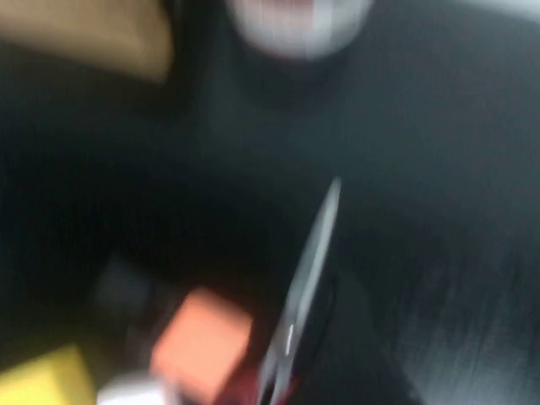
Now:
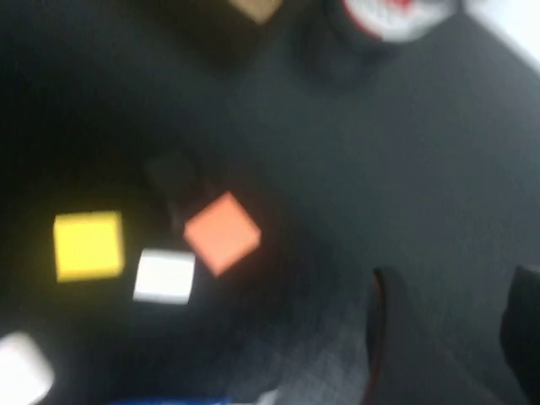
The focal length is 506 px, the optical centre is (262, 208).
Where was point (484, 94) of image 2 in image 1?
[513, 52]
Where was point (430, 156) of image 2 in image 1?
[460, 160]
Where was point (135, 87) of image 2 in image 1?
[54, 198]
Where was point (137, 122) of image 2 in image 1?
[68, 240]
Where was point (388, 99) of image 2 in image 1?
[379, 104]
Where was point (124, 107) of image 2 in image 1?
[47, 227]
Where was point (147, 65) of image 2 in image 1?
[61, 167]
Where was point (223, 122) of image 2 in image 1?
[171, 206]
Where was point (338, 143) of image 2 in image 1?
[327, 183]
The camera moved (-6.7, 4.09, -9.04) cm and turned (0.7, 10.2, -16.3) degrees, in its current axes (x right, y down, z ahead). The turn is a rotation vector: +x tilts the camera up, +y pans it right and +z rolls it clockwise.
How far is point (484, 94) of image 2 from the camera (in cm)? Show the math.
Match in image 1: (513, 52)
Lens distortion: small
With the camera's turn undone = (513, 52) rotated by (-0.7, -10.2, 16.3) degrees = (439, 128)
Parallax in x = 439 - 484 = -45 px
Pixels from centre = 439 - 262 = 177 px
Depth = (focal length * move right - pixels from centre * move ahead) / parallax = (506 * (-6.7) - 177 * (-9.04)) / (-45) = (-3390.2 - (-1600.08)) / (-45) = -1790.12 / (-45) = 39.8 cm
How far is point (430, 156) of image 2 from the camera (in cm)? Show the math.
Match in image 1: (460, 160)
Lens distortion: small
With the camera's turn undone = (460, 160) rotated by (-0.7, -10.2, 16.3) degrees = (367, 211)
Parallax in x = 367 - 430 = -63 px
Pixels from centre = 367 - 262 = 105 px
Depth = (focal length * move right - pixels from centre * move ahead) / parallax = (506 * (-6.7) - 105 * (-9.04)) / (-63) = (-3390.2 - (-949.2)) / (-63) = -2441 / (-63) = 38.7 cm
